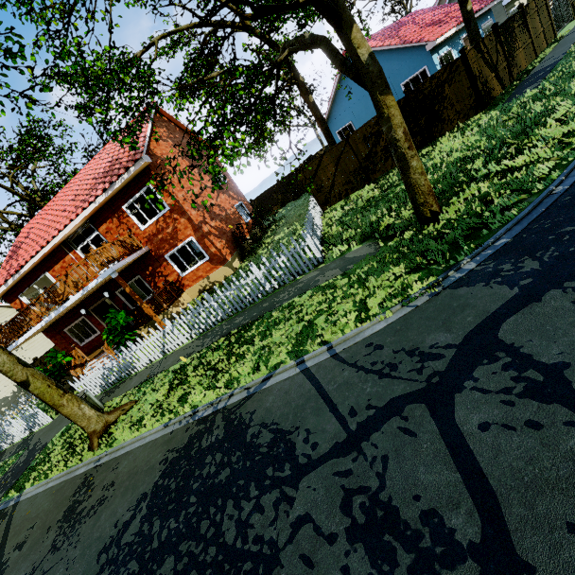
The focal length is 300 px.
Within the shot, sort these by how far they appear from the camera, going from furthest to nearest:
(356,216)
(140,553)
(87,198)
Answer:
(87,198) → (356,216) → (140,553)

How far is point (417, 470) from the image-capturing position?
294 centimetres

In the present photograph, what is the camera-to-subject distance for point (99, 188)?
47.3 feet

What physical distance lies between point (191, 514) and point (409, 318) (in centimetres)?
438

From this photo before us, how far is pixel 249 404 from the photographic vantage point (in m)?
5.70

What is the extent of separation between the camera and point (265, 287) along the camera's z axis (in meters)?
9.98

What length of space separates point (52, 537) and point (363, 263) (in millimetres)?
8746

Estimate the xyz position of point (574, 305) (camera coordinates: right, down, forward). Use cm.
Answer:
(322, 21, 338)

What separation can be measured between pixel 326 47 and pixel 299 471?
27.8ft

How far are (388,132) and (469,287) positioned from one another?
4.05 meters

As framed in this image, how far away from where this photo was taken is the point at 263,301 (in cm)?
987

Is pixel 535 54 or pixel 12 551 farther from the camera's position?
pixel 535 54

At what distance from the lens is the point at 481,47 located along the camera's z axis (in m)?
13.0

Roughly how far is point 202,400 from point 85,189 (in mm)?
14620

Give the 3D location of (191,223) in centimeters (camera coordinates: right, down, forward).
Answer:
(-472, -313, 1495)

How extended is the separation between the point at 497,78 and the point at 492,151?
28.9 feet

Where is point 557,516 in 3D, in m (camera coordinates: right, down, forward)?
(1.92, 1.64, 2.13)

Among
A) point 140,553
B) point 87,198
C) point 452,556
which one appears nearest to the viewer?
point 452,556

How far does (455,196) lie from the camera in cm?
760

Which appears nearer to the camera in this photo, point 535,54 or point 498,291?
point 498,291

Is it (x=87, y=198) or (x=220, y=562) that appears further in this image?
(x=87, y=198)

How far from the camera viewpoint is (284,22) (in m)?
13.0

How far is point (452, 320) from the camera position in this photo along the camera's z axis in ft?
14.2
